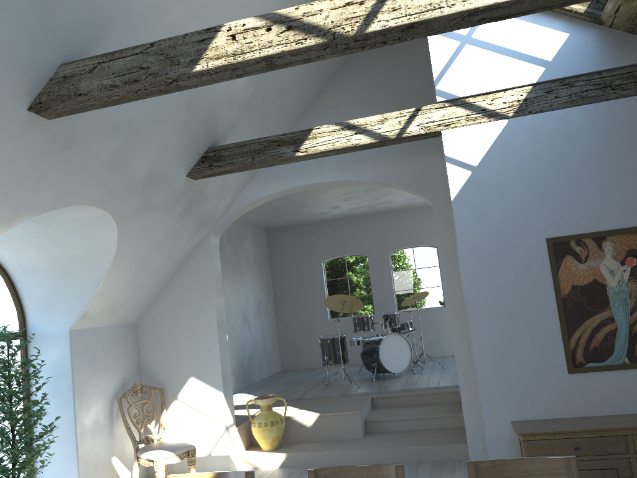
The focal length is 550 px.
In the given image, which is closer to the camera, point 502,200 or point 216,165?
point 502,200

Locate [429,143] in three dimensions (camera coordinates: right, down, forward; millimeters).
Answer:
(1184, -1018, 5882)

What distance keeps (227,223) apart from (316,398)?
2.89 meters

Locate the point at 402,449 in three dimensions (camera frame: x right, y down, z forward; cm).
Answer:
(91, 226, 593)

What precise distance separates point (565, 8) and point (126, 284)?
15.5 feet

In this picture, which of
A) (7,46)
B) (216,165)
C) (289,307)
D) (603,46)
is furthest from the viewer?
(289,307)

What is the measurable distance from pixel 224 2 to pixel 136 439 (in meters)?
4.48

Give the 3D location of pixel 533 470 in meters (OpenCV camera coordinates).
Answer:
(0.95, 1.02, 2.44)

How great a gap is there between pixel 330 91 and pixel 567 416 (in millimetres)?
4015

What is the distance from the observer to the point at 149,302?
6.44m

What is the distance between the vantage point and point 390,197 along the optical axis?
375 inches

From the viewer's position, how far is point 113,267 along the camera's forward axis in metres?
5.24

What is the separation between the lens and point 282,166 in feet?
20.5

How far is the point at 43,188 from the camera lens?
3785 mm

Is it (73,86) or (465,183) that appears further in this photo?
(465,183)

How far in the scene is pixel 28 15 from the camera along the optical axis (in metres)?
2.84

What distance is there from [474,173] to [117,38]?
111 inches

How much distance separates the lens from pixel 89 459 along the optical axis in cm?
540

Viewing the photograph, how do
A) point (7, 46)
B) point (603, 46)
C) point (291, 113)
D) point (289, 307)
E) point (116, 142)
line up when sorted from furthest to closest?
point (289, 307) → point (291, 113) → point (603, 46) → point (116, 142) → point (7, 46)

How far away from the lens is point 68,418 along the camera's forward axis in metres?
5.31

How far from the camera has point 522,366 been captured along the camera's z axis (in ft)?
14.1

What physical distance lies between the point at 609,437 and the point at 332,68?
4.34m

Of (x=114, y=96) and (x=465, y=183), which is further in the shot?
(x=465, y=183)
